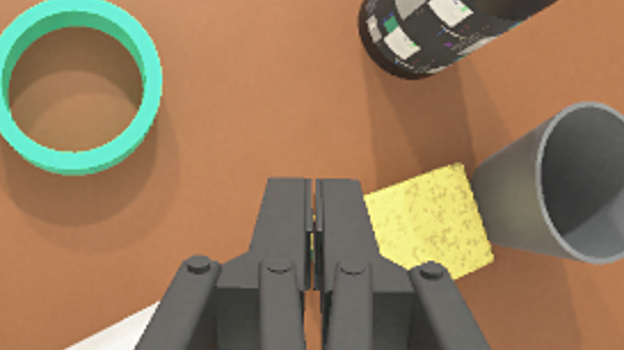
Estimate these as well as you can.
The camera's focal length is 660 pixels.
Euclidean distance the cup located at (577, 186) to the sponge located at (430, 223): 4.3 inches
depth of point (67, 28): 13.5 inches
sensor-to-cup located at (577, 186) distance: 15.4 inches
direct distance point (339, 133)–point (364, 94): 1.2 inches
